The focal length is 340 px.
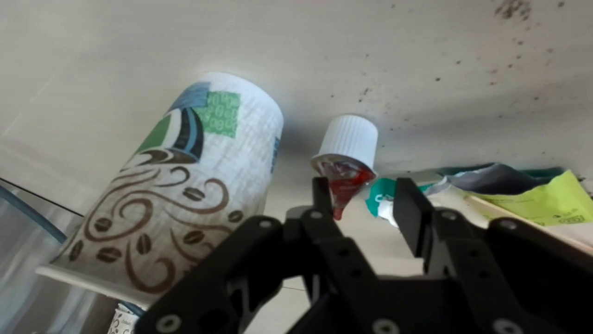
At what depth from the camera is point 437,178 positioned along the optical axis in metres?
0.20

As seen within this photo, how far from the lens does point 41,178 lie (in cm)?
47.6

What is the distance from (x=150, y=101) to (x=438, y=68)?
0.17 metres

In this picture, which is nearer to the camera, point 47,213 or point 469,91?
point 469,91

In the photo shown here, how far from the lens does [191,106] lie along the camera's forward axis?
0.16 m

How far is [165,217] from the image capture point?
0.13m

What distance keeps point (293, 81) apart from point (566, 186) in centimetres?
14.5

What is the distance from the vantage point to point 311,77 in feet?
0.54

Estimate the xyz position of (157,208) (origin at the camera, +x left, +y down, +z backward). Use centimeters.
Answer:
(5.5, 1.6, -13.1)

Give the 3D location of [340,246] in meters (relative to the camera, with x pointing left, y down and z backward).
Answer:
(-0.012, 0.023, -0.099)

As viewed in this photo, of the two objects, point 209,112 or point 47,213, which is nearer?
point 209,112

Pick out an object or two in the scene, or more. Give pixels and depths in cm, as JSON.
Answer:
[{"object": "large paper cup", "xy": [186, 185], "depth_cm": 13.9}, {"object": "lime-green packet", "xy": [551, 199], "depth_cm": 17.3}, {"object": "counter", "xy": [324, 47], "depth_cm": 14.6}]

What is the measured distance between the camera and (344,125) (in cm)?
17.2

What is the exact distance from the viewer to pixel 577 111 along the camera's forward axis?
0.14 m

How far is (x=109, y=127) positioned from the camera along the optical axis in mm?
273

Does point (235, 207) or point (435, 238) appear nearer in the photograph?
point (435, 238)

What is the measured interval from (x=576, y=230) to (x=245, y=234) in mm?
217

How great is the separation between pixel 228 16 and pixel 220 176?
0.225ft
